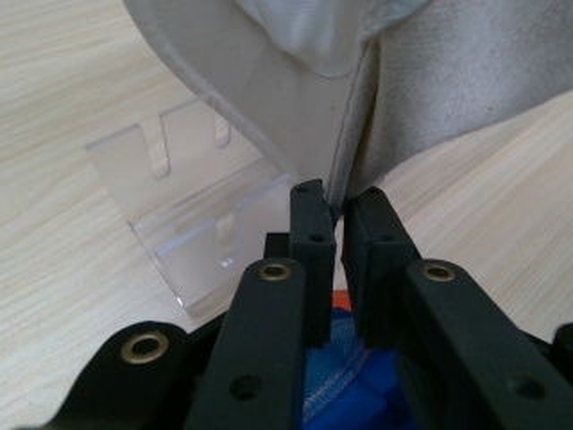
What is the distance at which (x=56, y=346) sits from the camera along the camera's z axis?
19.3cm

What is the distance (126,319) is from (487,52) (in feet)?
0.637

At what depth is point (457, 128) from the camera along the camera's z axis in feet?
0.318

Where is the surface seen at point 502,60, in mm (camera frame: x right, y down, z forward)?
(50, -36, 86)

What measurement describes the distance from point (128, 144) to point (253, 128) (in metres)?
0.060

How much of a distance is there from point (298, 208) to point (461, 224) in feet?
0.577

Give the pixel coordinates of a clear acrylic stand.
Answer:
(188, 223)

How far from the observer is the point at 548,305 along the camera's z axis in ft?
0.697

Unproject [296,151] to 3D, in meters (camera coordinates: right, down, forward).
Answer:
(0.004, -0.025, 0.154)

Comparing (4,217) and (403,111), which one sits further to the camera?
(4,217)

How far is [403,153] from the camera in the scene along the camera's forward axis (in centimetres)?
10.1

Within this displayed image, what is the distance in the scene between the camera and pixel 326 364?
17.7 cm

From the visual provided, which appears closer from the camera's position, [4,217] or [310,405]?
[310,405]

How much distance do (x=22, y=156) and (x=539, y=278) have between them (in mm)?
328

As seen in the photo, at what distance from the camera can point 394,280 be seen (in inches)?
3.28

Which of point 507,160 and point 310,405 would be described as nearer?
point 310,405

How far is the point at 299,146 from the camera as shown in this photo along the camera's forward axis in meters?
0.151

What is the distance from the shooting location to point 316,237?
88 millimetres
